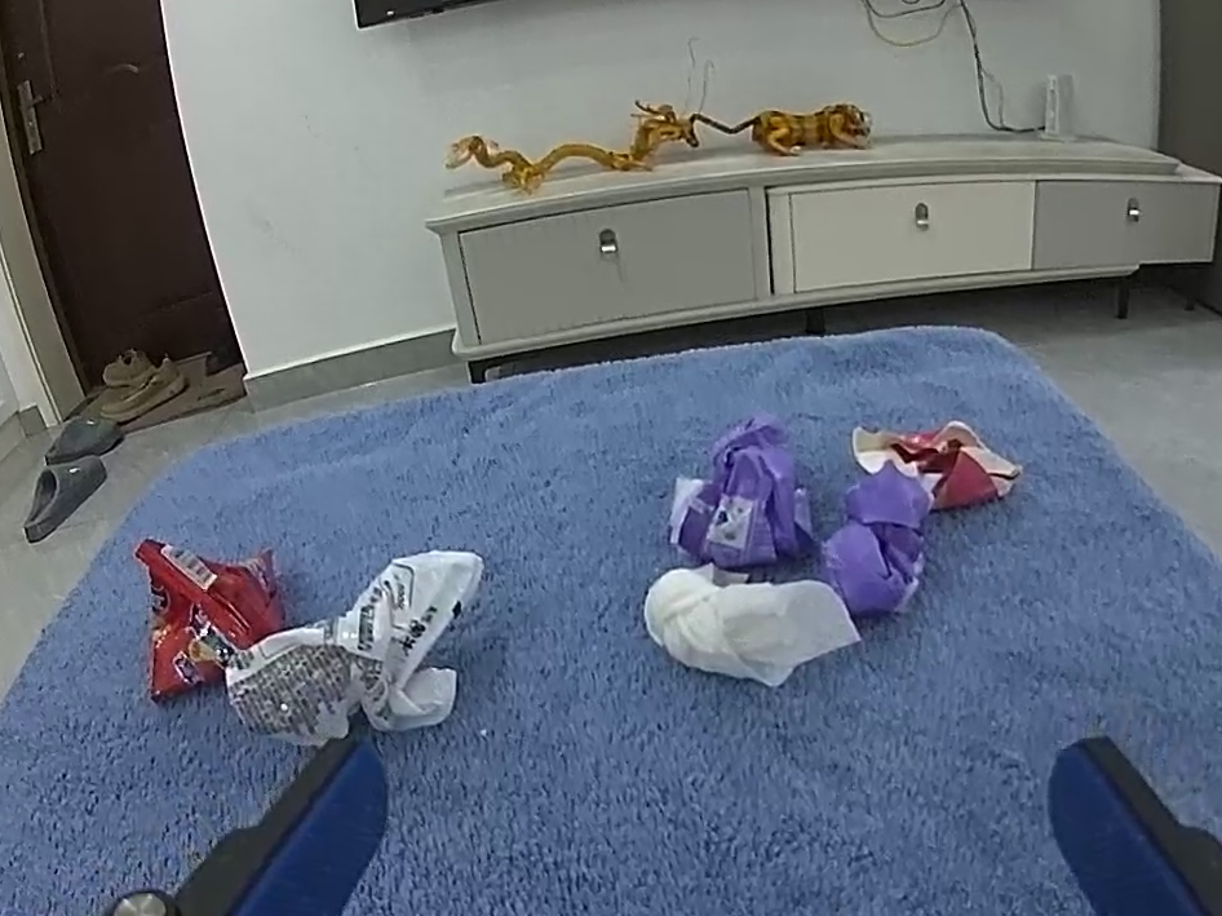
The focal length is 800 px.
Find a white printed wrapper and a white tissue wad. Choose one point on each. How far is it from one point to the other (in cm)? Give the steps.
White printed wrapper: pixel (358, 668), depth ≈ 23.2 cm
White tissue wad: pixel (739, 625), depth ≈ 25.3 cm
Difference across the image ≈ 12.3 cm
Depth difference = 25.3 − 23.2 = 2.1 cm
Total distance = √(difference across the image² + depth difference²) = √(12.3² + 2.1²) = 12.5 cm
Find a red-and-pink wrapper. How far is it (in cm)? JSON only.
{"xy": [946, 461], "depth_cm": 32.6}
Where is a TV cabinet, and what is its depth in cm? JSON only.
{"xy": [823, 235], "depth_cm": 148.9}
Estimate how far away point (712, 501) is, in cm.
31.0
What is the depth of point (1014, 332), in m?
1.658
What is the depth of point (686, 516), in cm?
31.2
